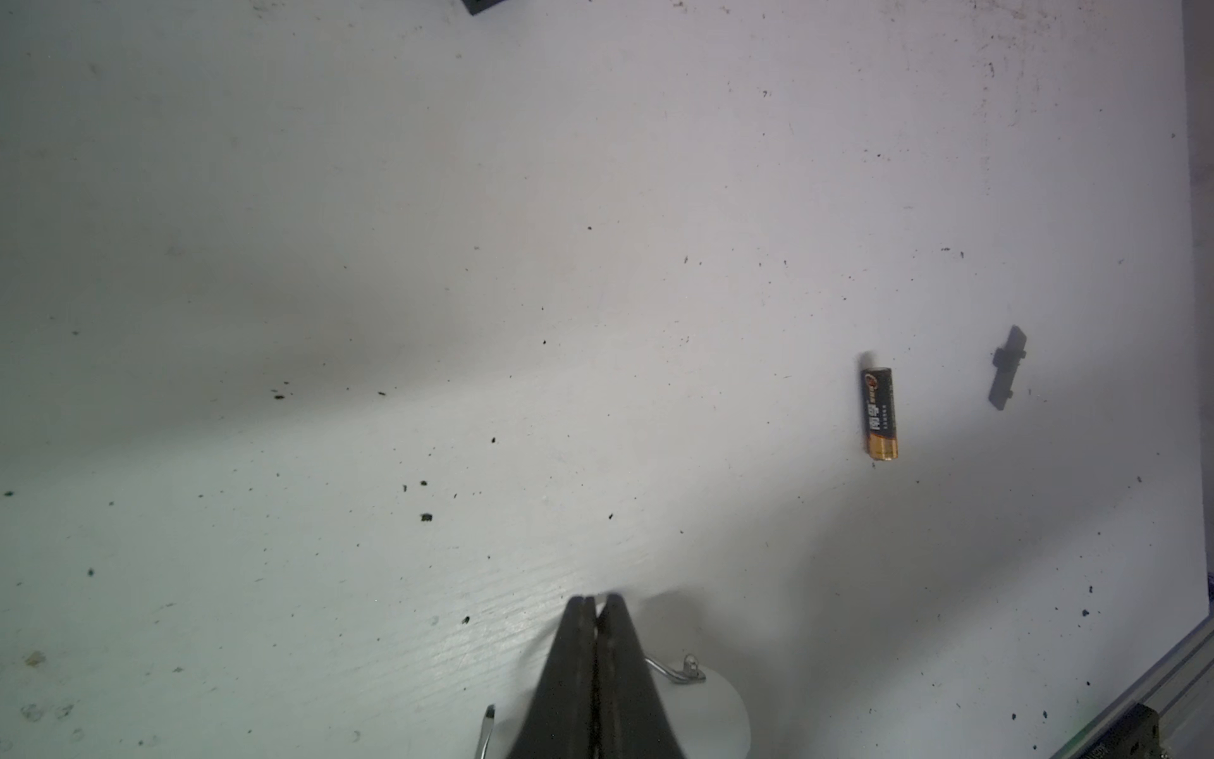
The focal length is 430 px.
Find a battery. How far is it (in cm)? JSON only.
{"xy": [874, 377], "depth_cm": 24.2}
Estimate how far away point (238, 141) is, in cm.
14.5
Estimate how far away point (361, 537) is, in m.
0.161
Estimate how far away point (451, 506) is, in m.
0.172
